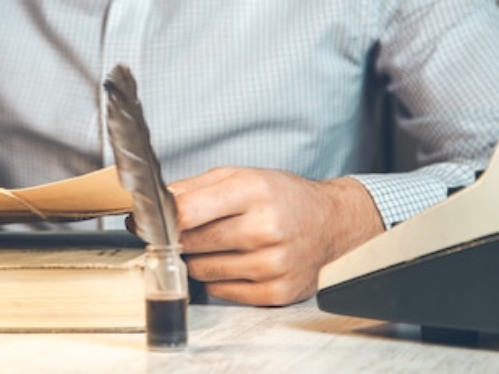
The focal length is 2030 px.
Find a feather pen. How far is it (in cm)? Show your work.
Location: (148, 214)
Edge pixels: (119, 65), (177, 350)
Apparent size = √((177 - 119)² + (350 - 65)²) = 291 px
Physical size ≈ 20.7 cm
Distance = focal length · physical size / apparent size = 2030 · 20.7 / 291 = 144.4 cm
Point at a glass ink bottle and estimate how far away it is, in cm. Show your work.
Location: (166, 298)
Edge pixels: (164, 246), (167, 350)
Apparent size = √((167 - 164)² + (350 - 246)²) = 104 px
Physical size ≈ 7.4 cm
Distance = focal length · physical size / apparent size = 2030 · 7.4 / 104 = 144.4 cm
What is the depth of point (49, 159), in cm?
227.7
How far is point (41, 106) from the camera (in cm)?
224.5
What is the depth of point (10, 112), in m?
2.271
